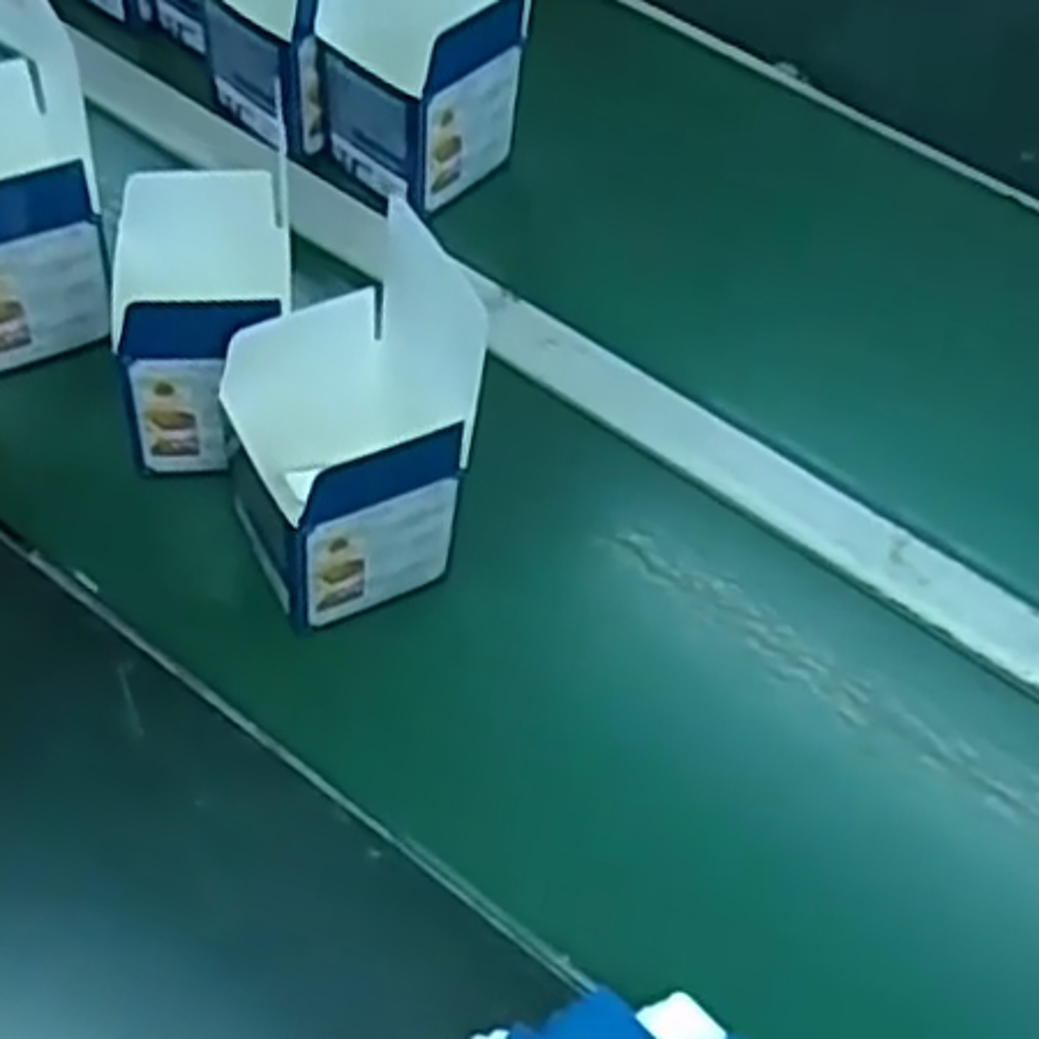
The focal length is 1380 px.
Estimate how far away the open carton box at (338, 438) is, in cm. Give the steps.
Edges: (393, 199), (312, 628)
Physical span ~ 19.4 cm
Span in pixels = sqrt((393 - 312)**2 + (628 - 199)**2) = 437 px
Distance from the camera = focal length * physical span / span in pixels = 1380 * 19.4 / 437 = 61.3 cm
